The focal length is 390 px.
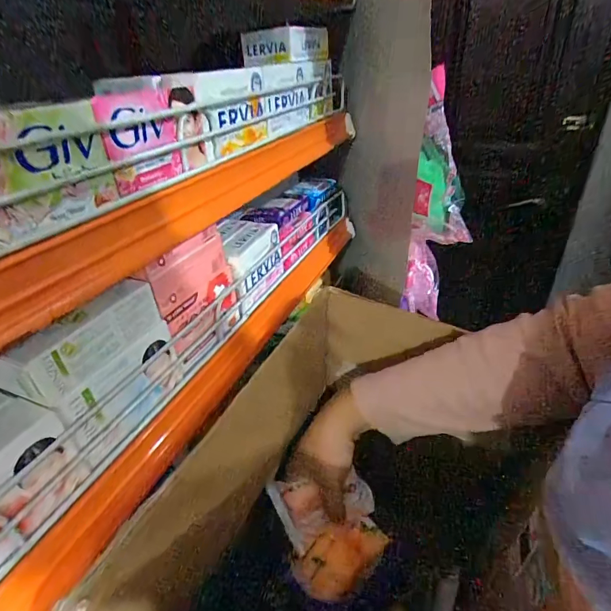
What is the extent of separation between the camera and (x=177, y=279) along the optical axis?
30.4 centimetres

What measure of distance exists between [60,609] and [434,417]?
0.967 feet

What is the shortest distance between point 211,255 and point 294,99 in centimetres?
20.0

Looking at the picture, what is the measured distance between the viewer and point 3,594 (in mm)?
204

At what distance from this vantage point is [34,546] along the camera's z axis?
21.8cm

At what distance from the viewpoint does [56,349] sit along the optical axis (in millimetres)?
217

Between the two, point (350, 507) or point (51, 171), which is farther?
point (350, 507)

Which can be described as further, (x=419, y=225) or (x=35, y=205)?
(x=419, y=225)

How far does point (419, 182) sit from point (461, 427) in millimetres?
258

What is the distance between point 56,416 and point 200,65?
0.401 meters

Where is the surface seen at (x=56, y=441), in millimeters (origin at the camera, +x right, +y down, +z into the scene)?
(-144, 79, 224)

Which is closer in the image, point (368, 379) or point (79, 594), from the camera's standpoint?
point (79, 594)

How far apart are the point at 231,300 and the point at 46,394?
18.1cm

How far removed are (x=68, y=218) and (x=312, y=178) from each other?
391 mm

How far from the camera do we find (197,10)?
373mm

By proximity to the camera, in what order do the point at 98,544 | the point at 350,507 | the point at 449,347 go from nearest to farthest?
1. the point at 98,544
2. the point at 449,347
3. the point at 350,507

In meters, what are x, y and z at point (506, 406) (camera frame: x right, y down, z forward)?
(0.170, 0.085, 0.328)

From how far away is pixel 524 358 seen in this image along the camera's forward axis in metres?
0.313

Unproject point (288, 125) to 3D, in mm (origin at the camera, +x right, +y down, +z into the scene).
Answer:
(-18, -186, 402)

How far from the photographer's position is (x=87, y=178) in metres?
0.209

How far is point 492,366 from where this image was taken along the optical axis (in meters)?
0.327

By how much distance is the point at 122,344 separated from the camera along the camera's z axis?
0.259 metres

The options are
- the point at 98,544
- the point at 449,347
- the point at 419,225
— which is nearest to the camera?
the point at 98,544
